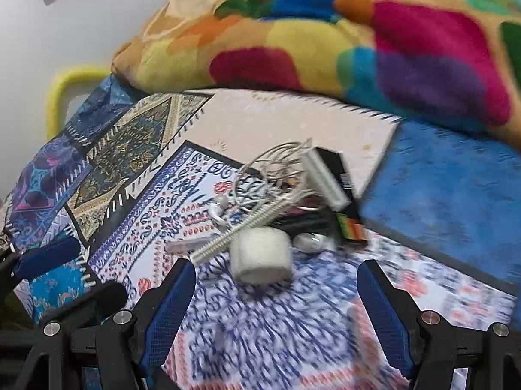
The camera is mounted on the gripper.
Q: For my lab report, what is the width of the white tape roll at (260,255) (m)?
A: Approximately 0.036 m
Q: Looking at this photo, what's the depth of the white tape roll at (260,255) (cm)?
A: Approximately 14.2 cm
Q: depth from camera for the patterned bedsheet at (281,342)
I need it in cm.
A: Approximately 14.3 cm
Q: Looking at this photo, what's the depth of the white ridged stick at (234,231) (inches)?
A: Approximately 6.5 in
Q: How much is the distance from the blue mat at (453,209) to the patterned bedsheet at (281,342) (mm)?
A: Approximately 145 mm
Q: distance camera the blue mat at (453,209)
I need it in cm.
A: Approximately 15.5 cm
